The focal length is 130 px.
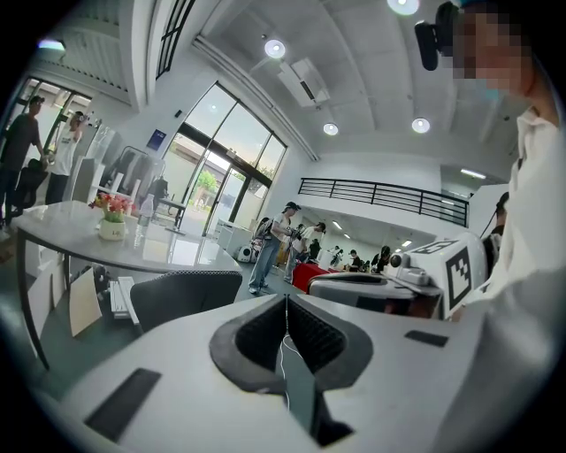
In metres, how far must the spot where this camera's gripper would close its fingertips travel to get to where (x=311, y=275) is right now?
1.523

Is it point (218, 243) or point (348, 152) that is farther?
point (348, 152)

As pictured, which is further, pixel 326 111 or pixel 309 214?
pixel 309 214

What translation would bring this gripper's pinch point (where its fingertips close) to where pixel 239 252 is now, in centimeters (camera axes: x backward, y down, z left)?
(-298.6, 56.6, 111.9)

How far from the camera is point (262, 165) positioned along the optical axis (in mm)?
4607

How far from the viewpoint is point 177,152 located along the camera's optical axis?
264.0 cm

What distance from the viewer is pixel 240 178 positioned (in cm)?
417.1

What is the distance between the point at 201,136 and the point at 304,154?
4.313 meters

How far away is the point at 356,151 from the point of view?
177.48 inches

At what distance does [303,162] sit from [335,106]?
2.664m

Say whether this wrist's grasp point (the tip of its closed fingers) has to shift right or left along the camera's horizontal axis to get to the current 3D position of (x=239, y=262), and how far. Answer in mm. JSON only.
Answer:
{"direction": "left", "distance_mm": 1106}

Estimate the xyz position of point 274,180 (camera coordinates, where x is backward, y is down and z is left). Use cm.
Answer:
(-498.5, -181.9, 41.2)

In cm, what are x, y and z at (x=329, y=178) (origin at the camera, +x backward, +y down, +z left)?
(-503.6, -195.9, -177.0)

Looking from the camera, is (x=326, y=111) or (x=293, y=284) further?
(x=326, y=111)

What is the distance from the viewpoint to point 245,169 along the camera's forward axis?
4.143m

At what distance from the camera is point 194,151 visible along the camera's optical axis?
2955mm

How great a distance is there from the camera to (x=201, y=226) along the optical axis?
11.829 feet

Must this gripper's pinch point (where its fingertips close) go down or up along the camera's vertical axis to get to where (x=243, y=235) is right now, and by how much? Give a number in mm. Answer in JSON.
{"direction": "down", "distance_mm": 170}

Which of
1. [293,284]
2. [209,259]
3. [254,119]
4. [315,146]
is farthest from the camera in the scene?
[315,146]

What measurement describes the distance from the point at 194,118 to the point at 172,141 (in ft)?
2.806

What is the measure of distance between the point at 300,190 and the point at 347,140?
118.83 inches

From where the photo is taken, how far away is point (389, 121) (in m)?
3.276

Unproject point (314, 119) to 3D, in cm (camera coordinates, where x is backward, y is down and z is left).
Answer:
(-445.0, -435.5, -117.1)

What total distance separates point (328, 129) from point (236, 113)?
10.256 feet

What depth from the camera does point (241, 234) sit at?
3249 mm

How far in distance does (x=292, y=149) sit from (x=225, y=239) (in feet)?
14.458

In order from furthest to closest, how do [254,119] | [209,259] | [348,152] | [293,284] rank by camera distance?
[348,152] > [254,119] > [293,284] > [209,259]
